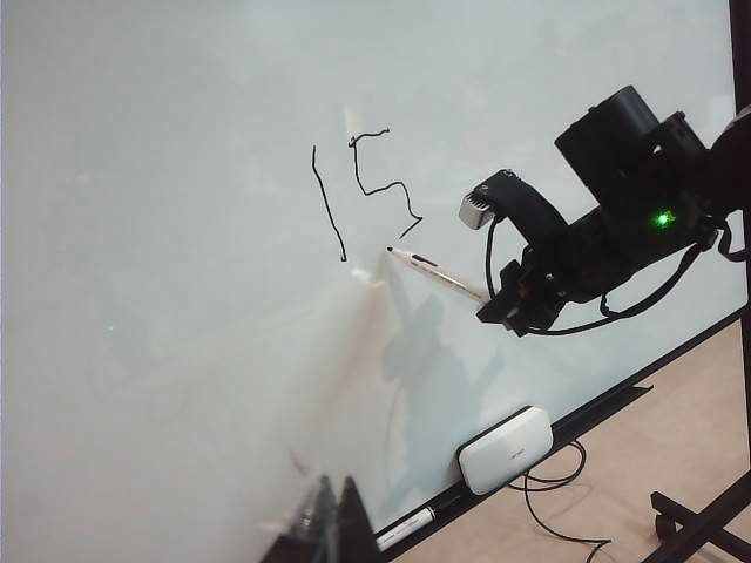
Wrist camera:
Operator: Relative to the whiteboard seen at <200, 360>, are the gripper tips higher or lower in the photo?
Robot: lower
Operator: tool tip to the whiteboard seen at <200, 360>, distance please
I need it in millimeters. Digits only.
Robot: 431
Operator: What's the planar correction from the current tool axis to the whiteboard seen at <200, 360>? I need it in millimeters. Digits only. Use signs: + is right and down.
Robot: (-165, 222)
